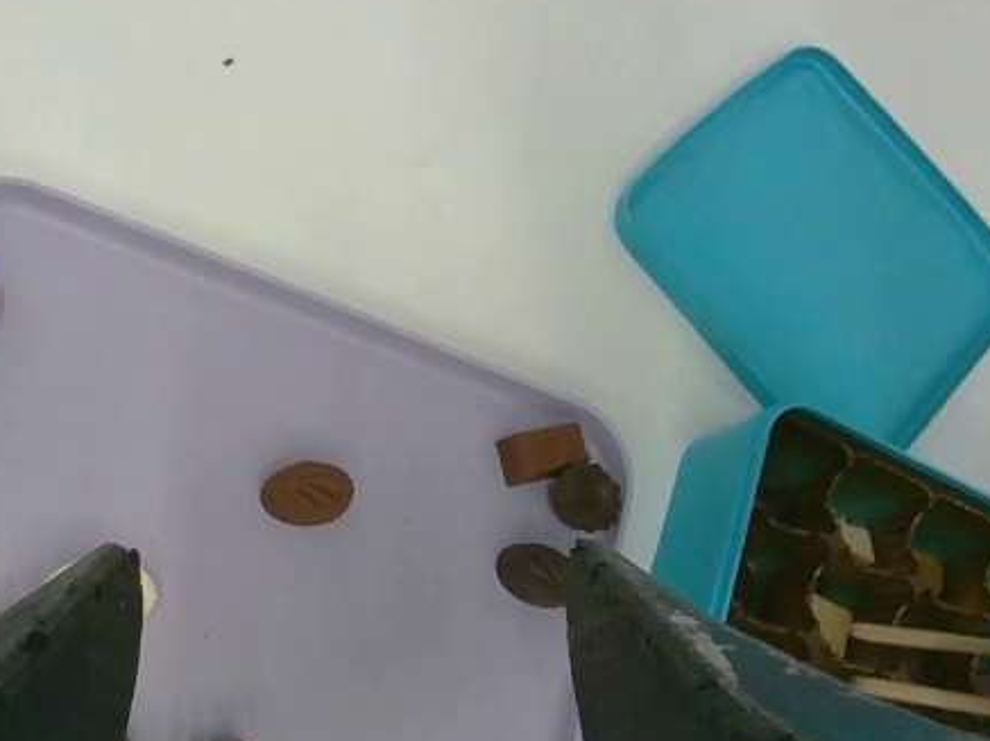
Prompt: Which half of the picture (right or left) would you mask so that the part of the box at <703, 522> stays visible? Answer in JSON.
Response: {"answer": "left"}

Prompt: If you stood opposite the camera facing the lens, which side is the box at <703, 522> on, right or left? Answer in JSON.
Response: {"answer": "left"}

